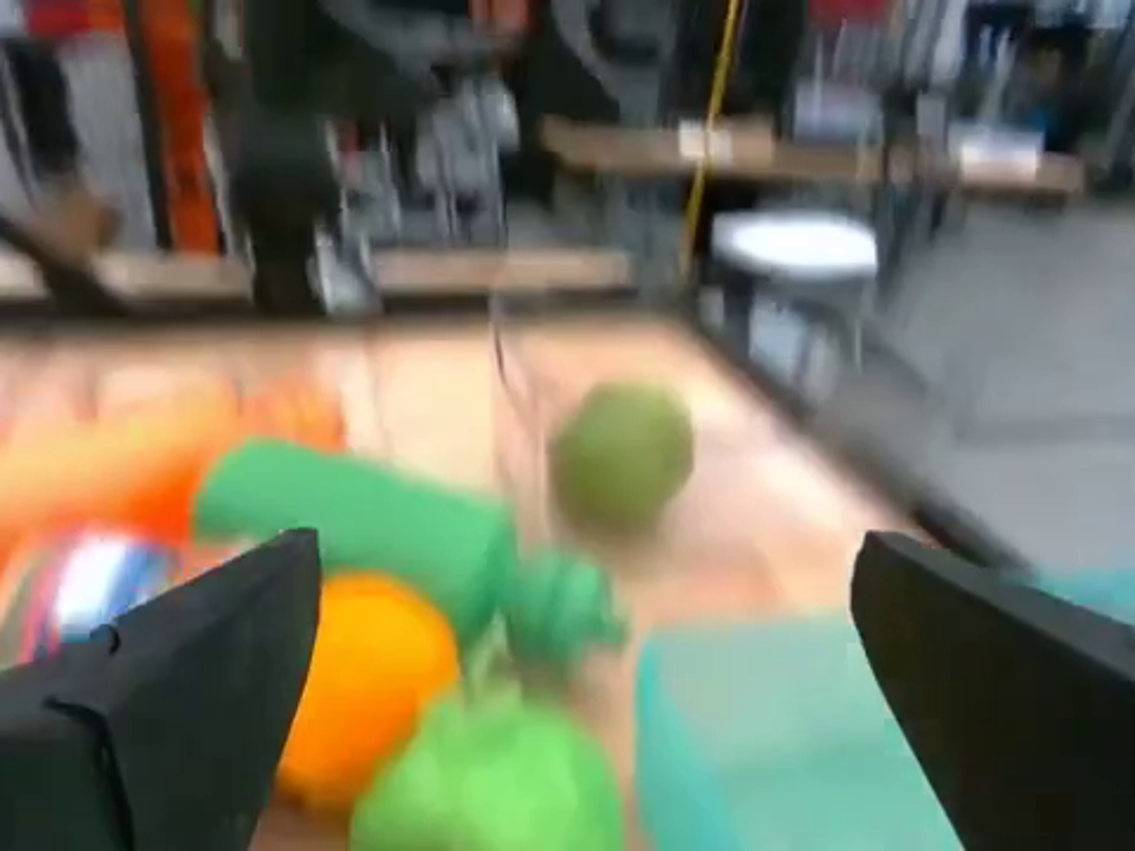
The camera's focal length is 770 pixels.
1. Measure the width of the duller green fruit @ (625, 445) from the image. Measure in inches. Format: JSON
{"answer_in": 2.9}
